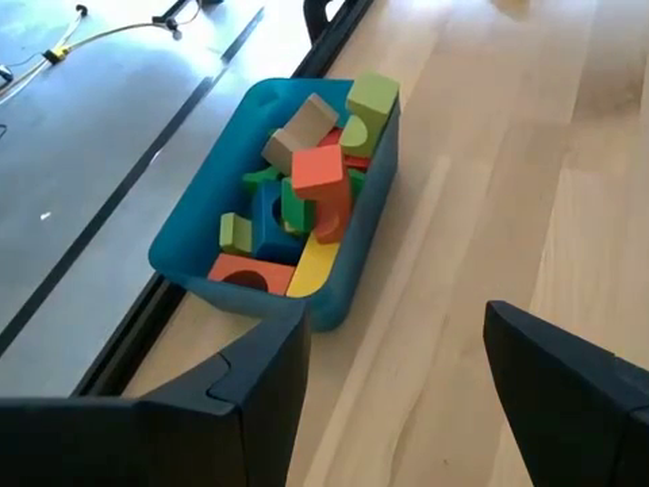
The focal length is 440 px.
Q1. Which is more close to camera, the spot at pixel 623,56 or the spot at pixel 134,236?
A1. the spot at pixel 623,56

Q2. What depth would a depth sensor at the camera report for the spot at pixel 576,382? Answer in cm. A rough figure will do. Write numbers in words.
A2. seven centimetres

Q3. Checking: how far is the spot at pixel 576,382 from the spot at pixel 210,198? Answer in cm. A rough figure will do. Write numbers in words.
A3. twenty-nine centimetres

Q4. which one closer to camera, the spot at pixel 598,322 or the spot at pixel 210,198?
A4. the spot at pixel 598,322

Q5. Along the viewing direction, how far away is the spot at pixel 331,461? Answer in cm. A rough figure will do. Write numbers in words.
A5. twenty-five centimetres

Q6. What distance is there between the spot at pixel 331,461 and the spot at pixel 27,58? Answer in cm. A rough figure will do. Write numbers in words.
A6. three hundred twenty-eight centimetres

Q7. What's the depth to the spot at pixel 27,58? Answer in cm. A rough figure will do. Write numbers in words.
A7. two hundred seventy-one centimetres

